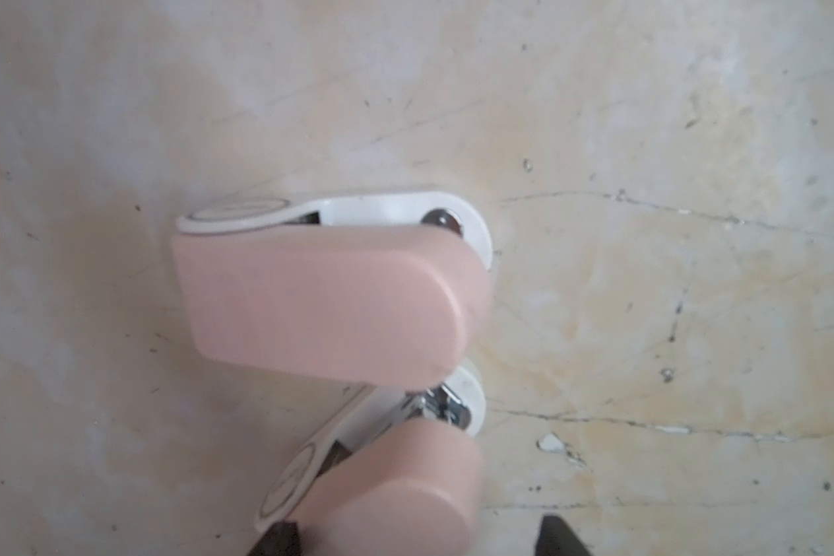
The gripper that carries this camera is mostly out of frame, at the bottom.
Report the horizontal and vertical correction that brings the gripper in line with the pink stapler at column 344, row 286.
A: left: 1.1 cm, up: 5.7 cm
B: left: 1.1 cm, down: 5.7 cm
A
